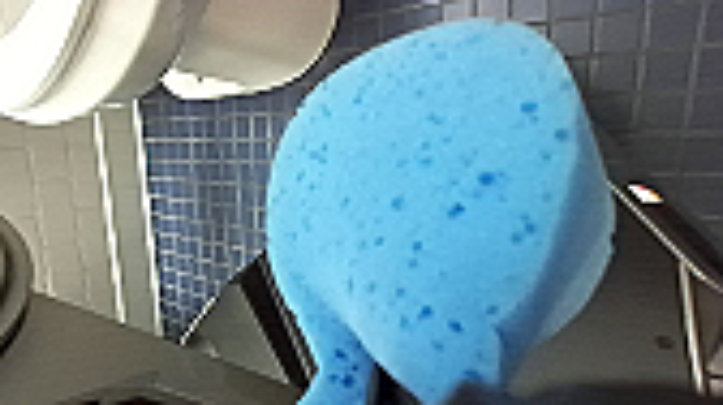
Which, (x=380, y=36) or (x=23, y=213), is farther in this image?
(x=23, y=213)

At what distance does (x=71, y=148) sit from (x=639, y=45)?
1172mm

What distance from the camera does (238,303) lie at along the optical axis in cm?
53.6

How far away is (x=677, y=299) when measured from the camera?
25.6 centimetres

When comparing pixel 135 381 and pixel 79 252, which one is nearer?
pixel 135 381

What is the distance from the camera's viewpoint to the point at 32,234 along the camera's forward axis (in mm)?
874

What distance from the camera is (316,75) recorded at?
728 millimetres

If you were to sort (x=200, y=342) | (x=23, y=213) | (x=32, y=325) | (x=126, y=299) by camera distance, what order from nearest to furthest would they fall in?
(x=32, y=325)
(x=200, y=342)
(x=23, y=213)
(x=126, y=299)

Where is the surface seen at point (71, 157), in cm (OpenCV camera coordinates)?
(-70.8, -12.3, 94.4)

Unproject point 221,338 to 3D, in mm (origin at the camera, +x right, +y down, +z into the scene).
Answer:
(-195, 199, 563)

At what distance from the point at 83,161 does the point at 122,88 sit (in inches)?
26.51

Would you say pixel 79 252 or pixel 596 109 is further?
pixel 79 252

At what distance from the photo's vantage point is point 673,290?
0.841 ft

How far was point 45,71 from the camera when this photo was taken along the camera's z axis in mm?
382

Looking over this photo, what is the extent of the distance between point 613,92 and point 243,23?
53.2 cm

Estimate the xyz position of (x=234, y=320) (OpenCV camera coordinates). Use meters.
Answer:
(-0.169, 0.167, 0.543)

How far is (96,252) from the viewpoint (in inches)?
39.59

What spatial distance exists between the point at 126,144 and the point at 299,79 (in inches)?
23.92

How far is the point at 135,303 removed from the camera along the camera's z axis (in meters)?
1.10

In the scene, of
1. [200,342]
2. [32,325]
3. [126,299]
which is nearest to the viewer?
[32,325]

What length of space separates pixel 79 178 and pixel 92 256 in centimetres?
20.8

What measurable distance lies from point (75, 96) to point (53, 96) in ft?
0.07

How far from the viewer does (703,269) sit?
0.25m
